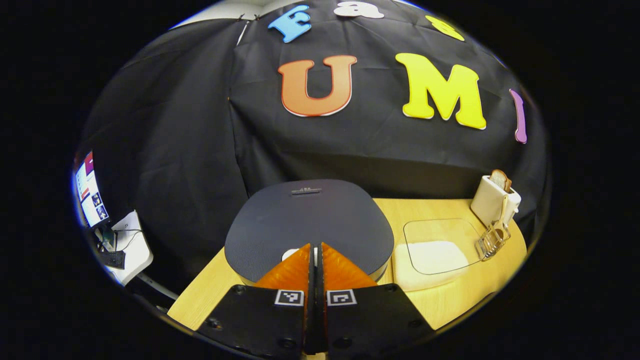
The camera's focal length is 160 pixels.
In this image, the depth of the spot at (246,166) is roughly 0.661 meters.
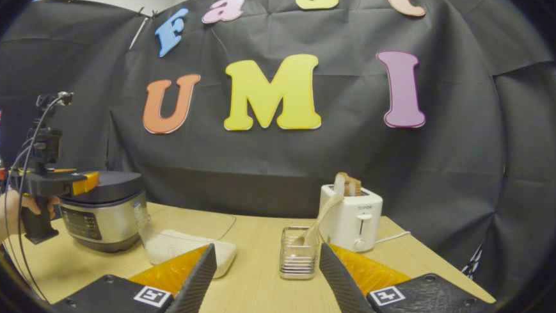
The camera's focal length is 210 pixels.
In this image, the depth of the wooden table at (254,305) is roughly 0.260 meters.
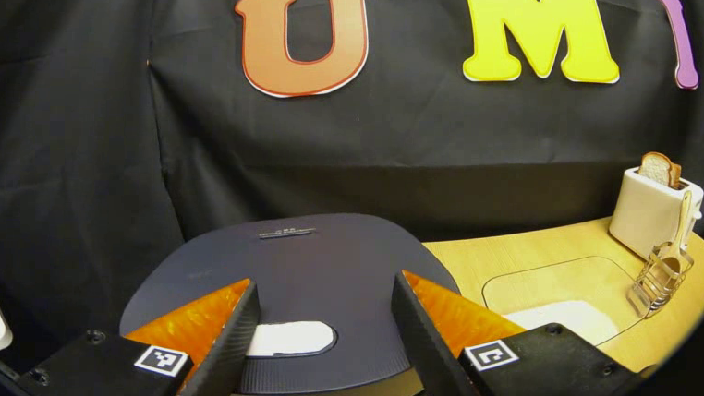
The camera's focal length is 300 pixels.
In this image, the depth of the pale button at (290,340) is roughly 0.130 meters.
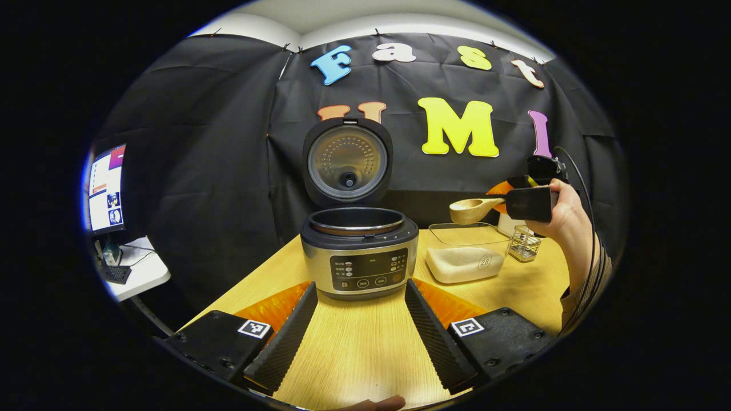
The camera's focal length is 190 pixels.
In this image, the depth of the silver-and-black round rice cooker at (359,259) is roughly 0.235 meters.
